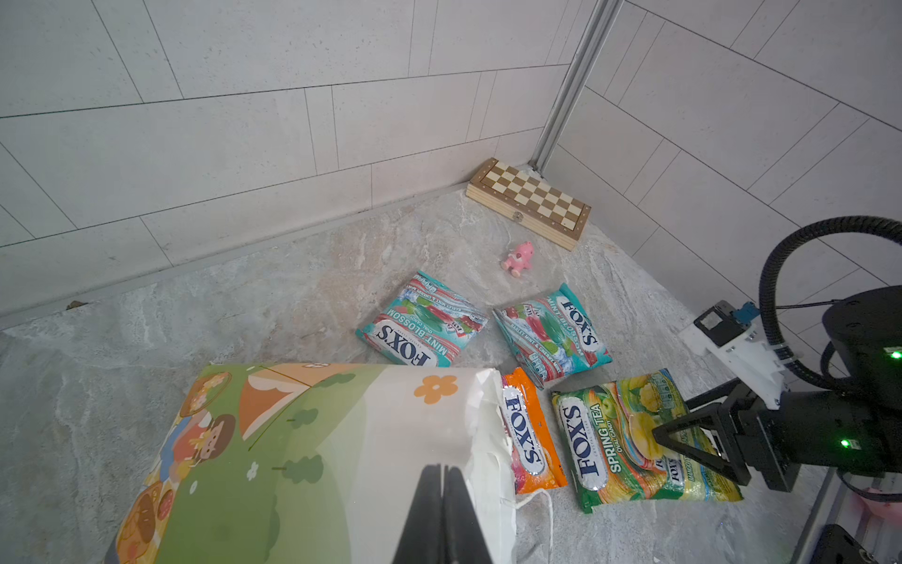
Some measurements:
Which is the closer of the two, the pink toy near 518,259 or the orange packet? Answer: The orange packet
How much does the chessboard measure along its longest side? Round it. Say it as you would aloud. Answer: Ten inches
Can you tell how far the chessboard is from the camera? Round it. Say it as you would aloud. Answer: Twenty-six inches
